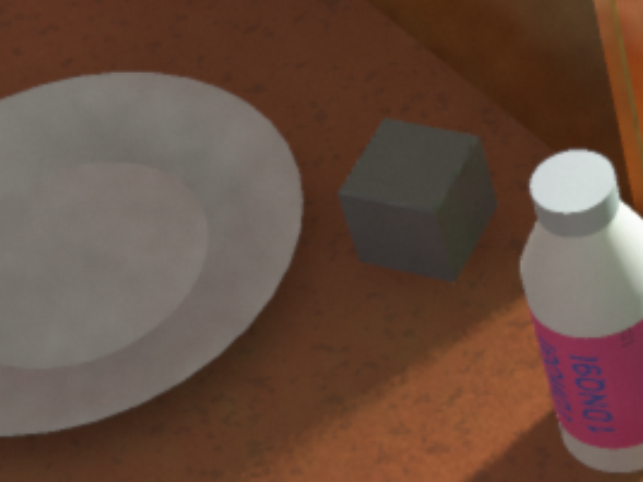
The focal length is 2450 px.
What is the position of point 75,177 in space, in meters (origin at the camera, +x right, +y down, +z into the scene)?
(-0.109, -0.029, 1.109)

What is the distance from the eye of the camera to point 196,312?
103.0 centimetres

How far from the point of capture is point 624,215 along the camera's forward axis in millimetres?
866

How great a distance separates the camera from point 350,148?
3.570ft

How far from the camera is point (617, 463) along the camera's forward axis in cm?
93.1

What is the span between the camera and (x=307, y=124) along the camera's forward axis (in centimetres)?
110.5

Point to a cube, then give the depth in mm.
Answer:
(417, 198), 995 mm

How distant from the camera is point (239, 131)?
1.090 m

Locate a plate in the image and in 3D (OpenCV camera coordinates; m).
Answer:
[66,254], at (-0.110, 0.006, 1.078)

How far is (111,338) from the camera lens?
3.405 feet

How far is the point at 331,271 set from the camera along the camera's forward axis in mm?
1041
